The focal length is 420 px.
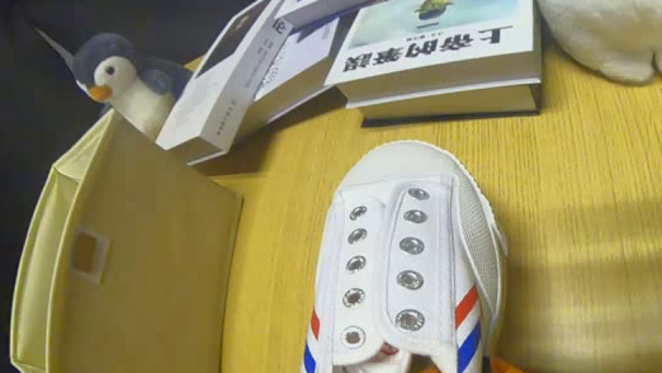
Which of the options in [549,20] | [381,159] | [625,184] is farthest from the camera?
[549,20]

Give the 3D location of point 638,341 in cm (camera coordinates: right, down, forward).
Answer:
(16.1, 10.2, 16.7)

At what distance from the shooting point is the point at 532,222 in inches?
9.72

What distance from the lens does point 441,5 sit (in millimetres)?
313

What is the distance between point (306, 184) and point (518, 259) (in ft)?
0.73

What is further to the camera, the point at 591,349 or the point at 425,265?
the point at 591,349

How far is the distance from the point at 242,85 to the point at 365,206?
0.31 m

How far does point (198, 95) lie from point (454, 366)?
1.472ft

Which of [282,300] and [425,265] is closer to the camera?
[425,265]

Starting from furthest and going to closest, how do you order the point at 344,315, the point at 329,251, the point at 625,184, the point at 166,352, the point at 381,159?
the point at 166,352 > the point at 625,184 > the point at 381,159 > the point at 329,251 > the point at 344,315

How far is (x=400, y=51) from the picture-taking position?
307 millimetres

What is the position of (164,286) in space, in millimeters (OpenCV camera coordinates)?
(-154, 95, 341)

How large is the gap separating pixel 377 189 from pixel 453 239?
0.137 feet

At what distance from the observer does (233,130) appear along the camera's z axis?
1.385 ft

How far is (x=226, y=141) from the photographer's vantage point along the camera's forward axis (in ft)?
1.36

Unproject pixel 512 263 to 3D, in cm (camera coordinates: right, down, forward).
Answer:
(11.4, 5.7, 24.2)

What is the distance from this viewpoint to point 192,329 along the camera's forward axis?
0.35 meters

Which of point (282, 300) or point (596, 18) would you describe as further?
point (282, 300)

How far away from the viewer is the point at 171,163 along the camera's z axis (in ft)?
1.24

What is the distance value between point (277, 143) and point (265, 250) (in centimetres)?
14.6

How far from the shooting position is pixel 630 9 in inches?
7.61

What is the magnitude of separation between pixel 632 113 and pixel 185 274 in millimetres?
403

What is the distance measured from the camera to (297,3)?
411 mm
